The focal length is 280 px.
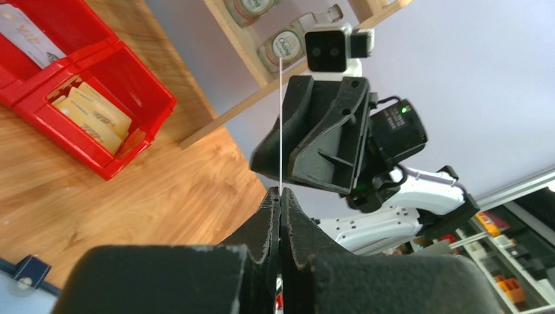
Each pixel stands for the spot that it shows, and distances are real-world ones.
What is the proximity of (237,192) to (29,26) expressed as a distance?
0.455m

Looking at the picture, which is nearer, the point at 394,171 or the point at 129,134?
the point at 394,171

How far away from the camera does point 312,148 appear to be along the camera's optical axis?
190mm

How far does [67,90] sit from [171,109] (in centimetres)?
13.6

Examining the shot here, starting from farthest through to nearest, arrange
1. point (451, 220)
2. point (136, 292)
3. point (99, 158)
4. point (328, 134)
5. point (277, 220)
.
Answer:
1. point (451, 220)
2. point (99, 158)
3. point (328, 134)
4. point (277, 220)
5. point (136, 292)

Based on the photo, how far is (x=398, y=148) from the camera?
0.307 metres

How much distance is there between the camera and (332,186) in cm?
21.2

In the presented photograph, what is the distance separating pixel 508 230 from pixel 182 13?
13.670 ft

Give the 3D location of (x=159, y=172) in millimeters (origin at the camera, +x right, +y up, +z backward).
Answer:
(-207, -21, -473)

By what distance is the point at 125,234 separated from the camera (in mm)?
365

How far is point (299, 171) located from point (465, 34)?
0.718 meters

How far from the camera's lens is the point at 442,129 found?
0.744 meters

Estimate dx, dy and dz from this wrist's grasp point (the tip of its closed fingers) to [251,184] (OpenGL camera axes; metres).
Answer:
(-0.081, -0.047, -0.603)

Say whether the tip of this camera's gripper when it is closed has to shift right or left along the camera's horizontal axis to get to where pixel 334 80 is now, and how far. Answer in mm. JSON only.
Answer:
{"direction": "right", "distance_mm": 53}

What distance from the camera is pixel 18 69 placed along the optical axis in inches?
13.51

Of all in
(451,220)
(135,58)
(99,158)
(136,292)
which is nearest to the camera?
(136,292)

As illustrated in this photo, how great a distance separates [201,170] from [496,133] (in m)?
0.745

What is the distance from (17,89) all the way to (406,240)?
61.6 centimetres

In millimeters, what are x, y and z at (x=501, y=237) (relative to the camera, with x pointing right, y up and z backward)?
(2625, -939, -3359)

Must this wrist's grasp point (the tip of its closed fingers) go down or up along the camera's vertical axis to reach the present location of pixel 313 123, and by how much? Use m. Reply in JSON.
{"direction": "up", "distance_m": 0.050}

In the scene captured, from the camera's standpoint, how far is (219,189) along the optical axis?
608 millimetres

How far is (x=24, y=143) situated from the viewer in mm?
311

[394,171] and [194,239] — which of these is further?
[194,239]

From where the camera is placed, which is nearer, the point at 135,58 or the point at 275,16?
the point at 135,58

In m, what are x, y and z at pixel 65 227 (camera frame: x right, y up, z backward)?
(-0.237, -0.074, -0.306)

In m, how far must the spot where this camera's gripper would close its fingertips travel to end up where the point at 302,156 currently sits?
0.037

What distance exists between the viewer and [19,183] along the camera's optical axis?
0.946 ft
